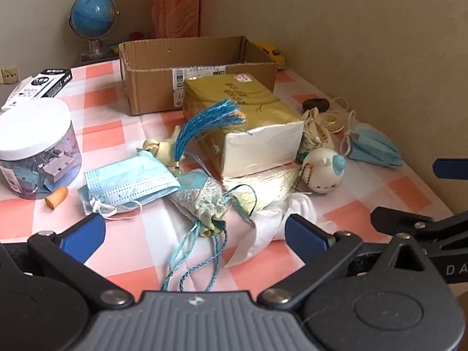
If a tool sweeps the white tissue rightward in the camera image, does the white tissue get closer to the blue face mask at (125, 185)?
No
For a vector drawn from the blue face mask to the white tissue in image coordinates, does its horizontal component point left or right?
Right
